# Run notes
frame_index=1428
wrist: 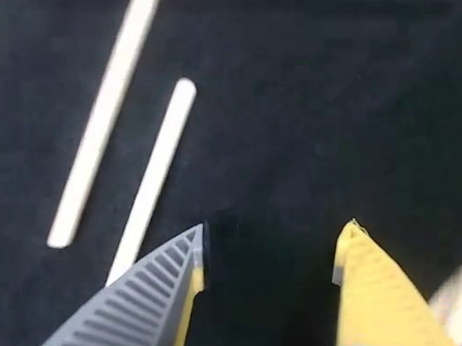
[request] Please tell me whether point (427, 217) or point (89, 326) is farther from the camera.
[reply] Point (427, 217).
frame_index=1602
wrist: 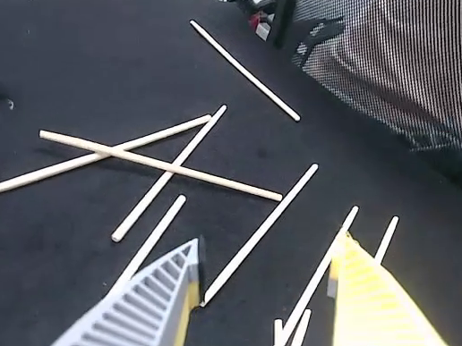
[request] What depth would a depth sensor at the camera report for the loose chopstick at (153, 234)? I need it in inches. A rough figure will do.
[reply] 11 in.
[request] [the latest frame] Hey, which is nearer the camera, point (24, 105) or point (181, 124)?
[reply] Point (24, 105).
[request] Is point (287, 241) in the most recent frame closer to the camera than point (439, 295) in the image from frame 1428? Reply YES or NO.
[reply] NO.
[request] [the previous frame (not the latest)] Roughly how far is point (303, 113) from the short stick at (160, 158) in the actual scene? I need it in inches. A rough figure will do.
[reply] 2 in.
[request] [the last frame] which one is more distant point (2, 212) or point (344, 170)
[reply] Point (344, 170).
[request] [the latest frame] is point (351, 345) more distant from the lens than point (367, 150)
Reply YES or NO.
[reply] NO.
